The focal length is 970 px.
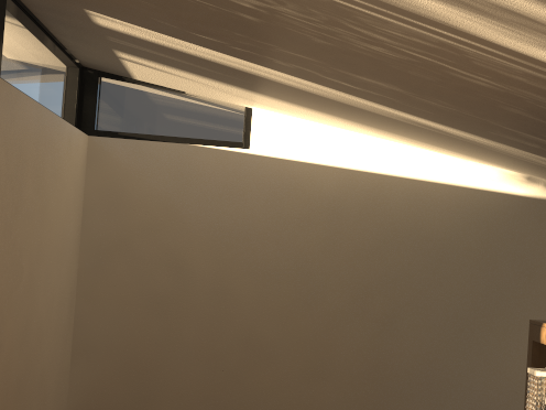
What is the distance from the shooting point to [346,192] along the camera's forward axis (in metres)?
7.10

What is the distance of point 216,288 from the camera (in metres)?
7.07

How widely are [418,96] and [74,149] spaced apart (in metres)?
2.52

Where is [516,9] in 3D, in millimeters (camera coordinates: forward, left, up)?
(3303, -841, 678)

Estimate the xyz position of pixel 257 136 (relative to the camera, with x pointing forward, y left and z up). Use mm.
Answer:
(7119, 108, 496)

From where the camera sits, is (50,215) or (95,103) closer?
(50,215)

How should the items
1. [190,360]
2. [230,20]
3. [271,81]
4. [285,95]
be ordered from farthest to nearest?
[190,360], [285,95], [271,81], [230,20]

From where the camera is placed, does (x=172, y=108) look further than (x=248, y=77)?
Yes

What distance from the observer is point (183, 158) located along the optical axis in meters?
7.11

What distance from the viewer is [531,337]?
5.25 m

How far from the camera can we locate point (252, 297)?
23.2 feet

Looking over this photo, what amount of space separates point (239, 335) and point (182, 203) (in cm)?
103

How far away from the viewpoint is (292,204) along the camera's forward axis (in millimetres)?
7101

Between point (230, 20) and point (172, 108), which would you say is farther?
point (172, 108)

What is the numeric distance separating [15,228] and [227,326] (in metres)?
2.16

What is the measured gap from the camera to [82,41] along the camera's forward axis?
617 centimetres

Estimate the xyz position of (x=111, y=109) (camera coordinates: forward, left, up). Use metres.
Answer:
(7.20, 1.13, 0.68)

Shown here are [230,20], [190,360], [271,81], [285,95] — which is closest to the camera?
[230,20]

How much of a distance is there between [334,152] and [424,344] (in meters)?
1.55

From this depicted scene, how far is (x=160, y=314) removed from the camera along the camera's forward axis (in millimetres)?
7055

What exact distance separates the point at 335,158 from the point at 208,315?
1452mm

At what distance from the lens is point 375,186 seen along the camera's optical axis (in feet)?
23.3

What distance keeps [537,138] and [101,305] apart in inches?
130
